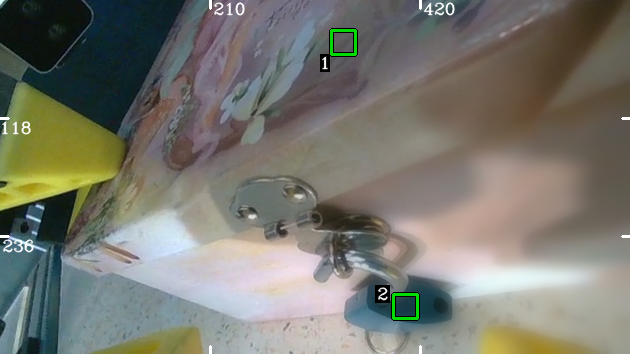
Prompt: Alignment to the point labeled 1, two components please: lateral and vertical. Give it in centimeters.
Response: right: 0.0 cm, up: 5.9 cm

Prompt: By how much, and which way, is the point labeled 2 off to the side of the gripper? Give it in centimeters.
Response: right: 1.8 cm

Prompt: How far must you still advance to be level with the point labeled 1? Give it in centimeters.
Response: 1.5 cm

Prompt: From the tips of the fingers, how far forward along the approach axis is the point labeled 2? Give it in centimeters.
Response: 2.3 cm

